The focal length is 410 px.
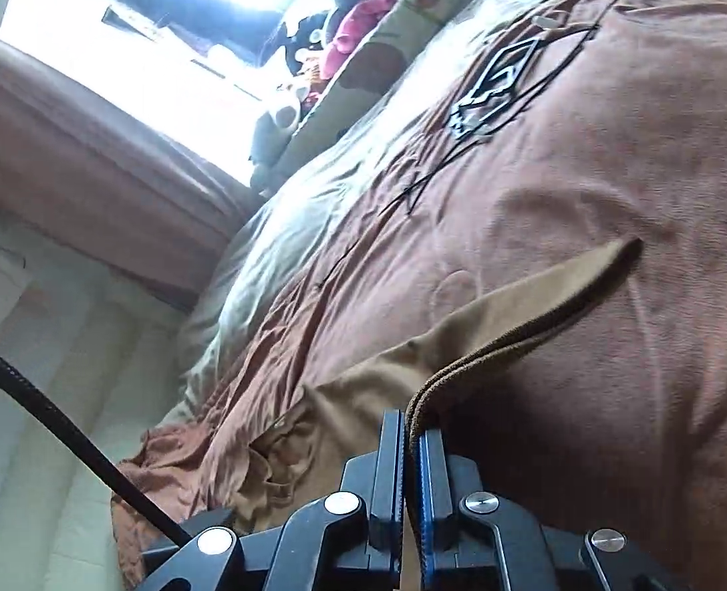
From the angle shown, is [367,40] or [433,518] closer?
[433,518]

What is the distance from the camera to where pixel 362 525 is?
0.08 m

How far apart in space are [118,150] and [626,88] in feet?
5.37

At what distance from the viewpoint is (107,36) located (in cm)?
147.9

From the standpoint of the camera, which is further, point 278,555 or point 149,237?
point 149,237

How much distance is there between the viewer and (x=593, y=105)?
0.26 m

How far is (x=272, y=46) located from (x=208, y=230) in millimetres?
828

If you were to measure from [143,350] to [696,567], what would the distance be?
2.02 meters

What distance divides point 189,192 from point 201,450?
0.94 metres

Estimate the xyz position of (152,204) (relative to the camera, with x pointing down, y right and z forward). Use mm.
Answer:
(-371, -858, 1510)

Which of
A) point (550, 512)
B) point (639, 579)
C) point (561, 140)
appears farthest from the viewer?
point (561, 140)

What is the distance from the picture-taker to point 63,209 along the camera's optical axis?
1510 mm

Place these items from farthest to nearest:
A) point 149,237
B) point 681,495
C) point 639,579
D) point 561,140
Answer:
point 149,237 → point 561,140 → point 681,495 → point 639,579

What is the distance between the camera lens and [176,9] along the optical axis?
1.35m

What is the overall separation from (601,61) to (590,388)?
0.27 m

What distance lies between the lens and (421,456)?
0.10 meters

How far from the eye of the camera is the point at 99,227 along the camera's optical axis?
5.194 feet

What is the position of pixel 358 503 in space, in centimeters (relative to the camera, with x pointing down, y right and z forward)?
(4.3, -0.2, 8.0)

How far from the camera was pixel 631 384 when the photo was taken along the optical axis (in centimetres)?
16.8

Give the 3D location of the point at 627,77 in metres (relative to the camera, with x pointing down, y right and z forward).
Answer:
(-0.170, 0.191, 0.237)

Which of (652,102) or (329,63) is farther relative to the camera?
(329,63)

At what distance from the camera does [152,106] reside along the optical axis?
1634mm

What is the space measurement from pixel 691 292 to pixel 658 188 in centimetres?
7.8
